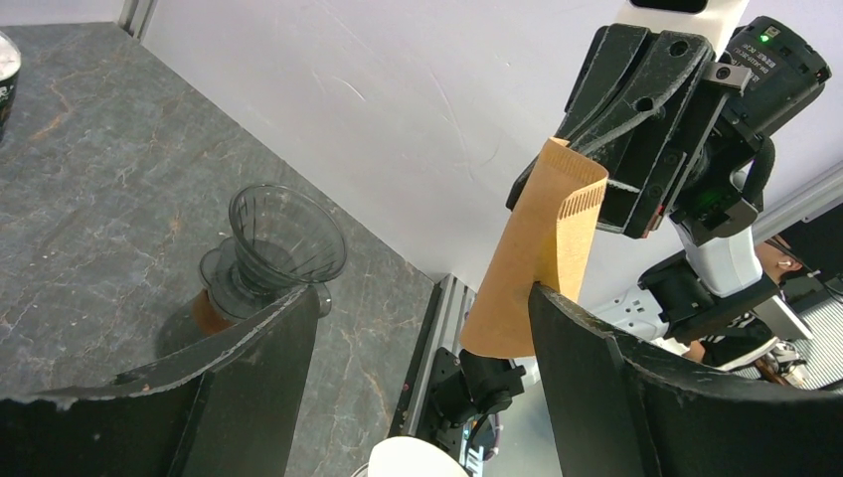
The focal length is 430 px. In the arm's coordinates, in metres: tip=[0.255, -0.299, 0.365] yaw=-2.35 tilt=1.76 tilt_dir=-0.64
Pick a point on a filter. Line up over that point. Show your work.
Filter: pixel (532, 269)
Spot straight below the gripper: below the image
Gap right in the image ≈ 0.028 m
Gap up in the image ≈ 0.007 m
Image right, in the arm's axes = (cos(yaw), sin(yaw)) = (cos(-2.35), sin(-2.35)) = (-0.703, -0.711)
Image up, in the arm's axes = (-sin(yaw), cos(yaw)) = (0.711, -0.703)
Move = gap right · image right + gap up · image up = 0.028 · (-0.703, -0.711) + 0.007 · (0.711, -0.703) = (-0.015, -0.025) m
Target = tip + move = (0.255, -0.299) + (-0.015, -0.025) = (0.240, -0.324) m
Distance to move = √((-0.015)² + (-0.025)²) = 0.029 m
Lined up to begin with (within 0.02 m)? 0.029 ≥ 0.02, so no
